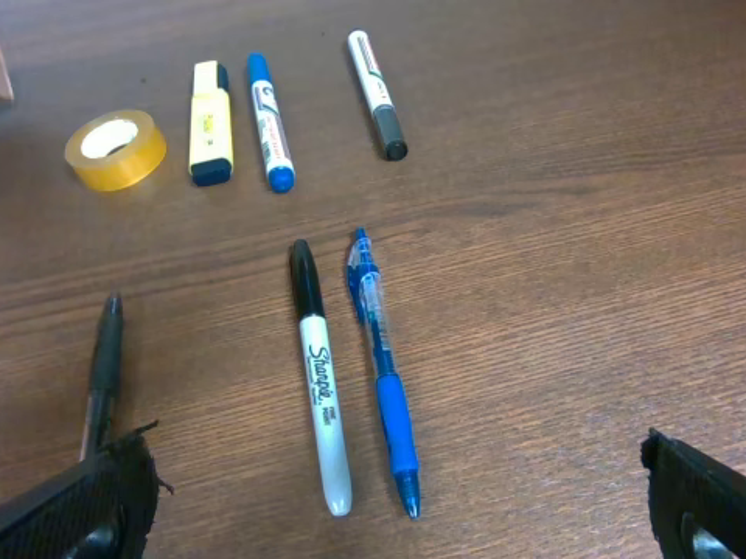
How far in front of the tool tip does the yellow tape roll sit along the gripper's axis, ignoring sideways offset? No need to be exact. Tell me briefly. About 241 millimetres along the axis.
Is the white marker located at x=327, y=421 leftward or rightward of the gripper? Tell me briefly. left
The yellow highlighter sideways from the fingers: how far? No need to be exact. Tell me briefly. 118 millimetres left, roughly.
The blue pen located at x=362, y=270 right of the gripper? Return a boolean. False
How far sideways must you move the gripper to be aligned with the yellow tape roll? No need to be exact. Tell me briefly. About 179 millimetres left, I think.
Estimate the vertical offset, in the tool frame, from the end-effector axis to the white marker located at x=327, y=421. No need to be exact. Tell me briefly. Go 67 millimetres down.
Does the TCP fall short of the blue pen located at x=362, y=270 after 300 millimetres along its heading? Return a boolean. False
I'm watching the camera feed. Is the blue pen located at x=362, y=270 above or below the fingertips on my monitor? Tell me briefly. In the photo, the blue pen located at x=362, y=270 is above the fingertips.
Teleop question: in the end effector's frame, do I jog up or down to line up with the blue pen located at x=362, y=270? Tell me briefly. Shift down.
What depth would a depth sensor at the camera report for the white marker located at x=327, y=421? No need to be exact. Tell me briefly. The white marker located at x=327, y=421 sits about 205 millimetres away.
